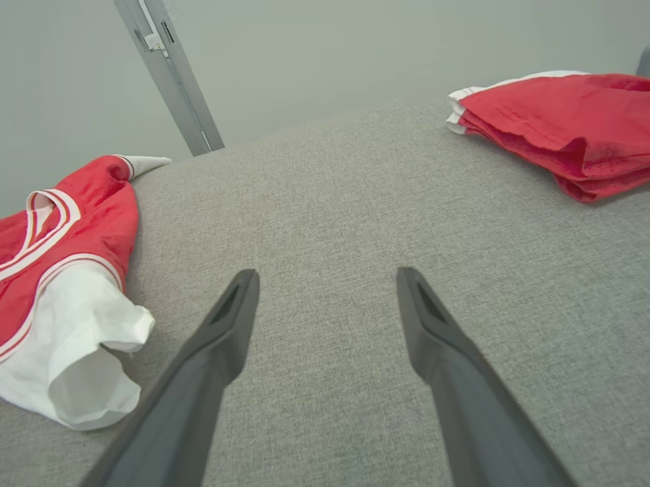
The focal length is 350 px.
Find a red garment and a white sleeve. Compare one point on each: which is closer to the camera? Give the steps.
Red garment: pixel (613, 131), depth ~ 21.1 cm
White sleeve: pixel (61, 378), depth ~ 15.7 cm
Depths: 15.7 < 21.1
Answer: white sleeve
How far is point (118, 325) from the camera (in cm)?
17.4
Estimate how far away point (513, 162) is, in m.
0.258
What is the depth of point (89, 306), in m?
0.176
